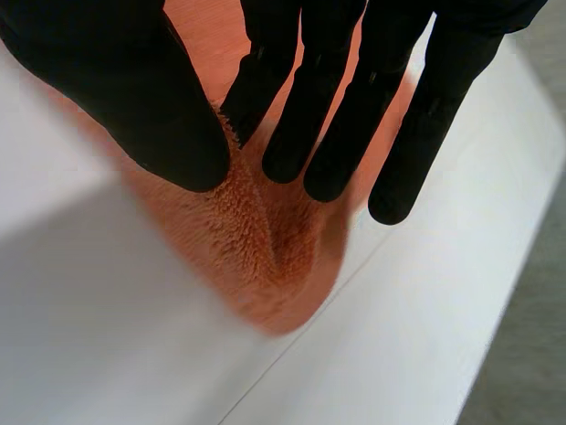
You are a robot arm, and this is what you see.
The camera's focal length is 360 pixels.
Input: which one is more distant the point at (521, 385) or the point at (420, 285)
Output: the point at (521, 385)
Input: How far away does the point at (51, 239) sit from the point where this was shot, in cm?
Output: 14.9 centimeters
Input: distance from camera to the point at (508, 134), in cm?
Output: 42.4 centimeters
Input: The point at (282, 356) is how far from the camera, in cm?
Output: 19.3 centimeters
